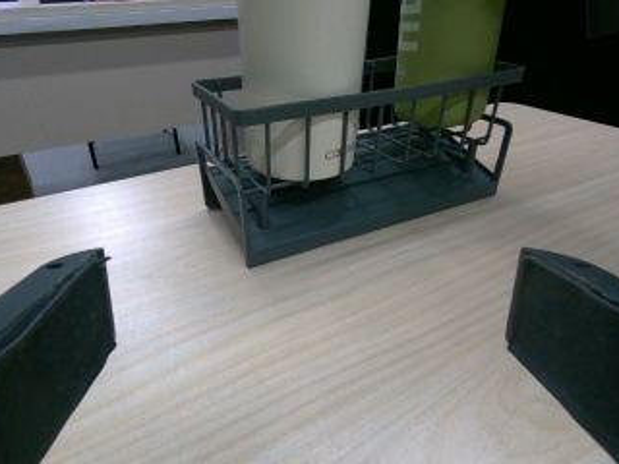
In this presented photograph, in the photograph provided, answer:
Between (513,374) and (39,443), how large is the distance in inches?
8.16

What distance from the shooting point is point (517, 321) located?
9.3 cm

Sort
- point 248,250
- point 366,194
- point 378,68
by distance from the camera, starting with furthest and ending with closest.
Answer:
point 378,68, point 366,194, point 248,250

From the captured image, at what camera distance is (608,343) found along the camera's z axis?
7.2 cm

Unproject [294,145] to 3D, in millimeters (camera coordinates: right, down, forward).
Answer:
(-10, -54, 266)

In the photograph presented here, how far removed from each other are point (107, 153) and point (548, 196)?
224.5 centimetres

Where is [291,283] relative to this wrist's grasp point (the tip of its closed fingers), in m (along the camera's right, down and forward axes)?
(-0.013, 0.025, 0.153)

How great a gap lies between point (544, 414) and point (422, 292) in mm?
89

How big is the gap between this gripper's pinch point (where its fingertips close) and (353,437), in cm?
10.4

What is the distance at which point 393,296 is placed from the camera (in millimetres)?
259

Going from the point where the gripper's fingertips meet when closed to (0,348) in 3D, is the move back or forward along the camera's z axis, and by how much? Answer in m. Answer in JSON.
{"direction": "back", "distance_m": 0.058}

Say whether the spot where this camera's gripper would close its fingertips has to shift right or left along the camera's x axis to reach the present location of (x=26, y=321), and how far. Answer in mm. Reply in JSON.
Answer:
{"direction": "left", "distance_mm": 45}

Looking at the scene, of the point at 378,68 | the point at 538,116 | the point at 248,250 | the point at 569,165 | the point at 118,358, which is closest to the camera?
the point at 118,358

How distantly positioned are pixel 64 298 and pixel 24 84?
4.927 feet

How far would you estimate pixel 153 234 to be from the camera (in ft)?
1.03

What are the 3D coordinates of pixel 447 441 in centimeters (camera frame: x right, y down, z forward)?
(5.7, 8.8, 17.9)

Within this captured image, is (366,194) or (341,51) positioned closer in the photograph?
(341,51)

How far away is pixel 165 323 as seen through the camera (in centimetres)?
23.2

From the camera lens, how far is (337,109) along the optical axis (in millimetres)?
254

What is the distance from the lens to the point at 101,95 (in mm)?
1356

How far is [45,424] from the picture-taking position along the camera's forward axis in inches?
2.60

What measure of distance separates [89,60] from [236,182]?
1.33 metres

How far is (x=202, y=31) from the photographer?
142.4 centimetres

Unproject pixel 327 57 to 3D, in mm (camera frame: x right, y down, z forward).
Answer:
(10, -101, 244)

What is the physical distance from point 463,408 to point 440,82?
203 mm

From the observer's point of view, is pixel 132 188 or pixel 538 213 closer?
pixel 538 213
